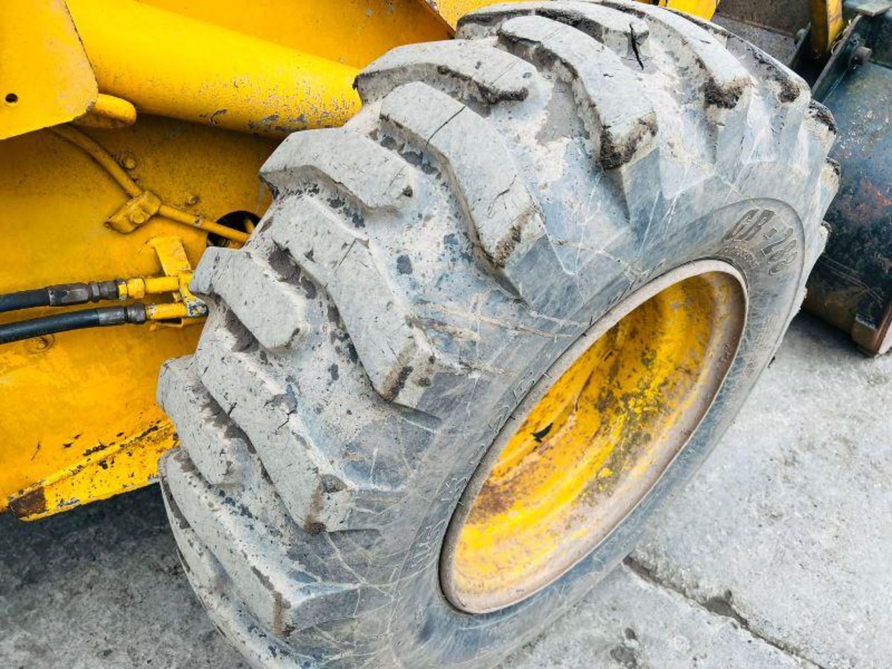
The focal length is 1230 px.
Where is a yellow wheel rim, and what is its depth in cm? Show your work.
Position in the image: (593, 438)
Edge pixels: (454, 604), (732, 269)
Apparent size = √((732 - 454)² + (604 - 269)²) = 435 px
Physical size ≈ 64.0 cm
Depth = focal length × physical size / apparent size = 1230 × 64.0 / 435 = 181.0 cm
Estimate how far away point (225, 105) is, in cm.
145.8
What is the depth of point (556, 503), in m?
1.819
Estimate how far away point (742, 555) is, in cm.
200.4
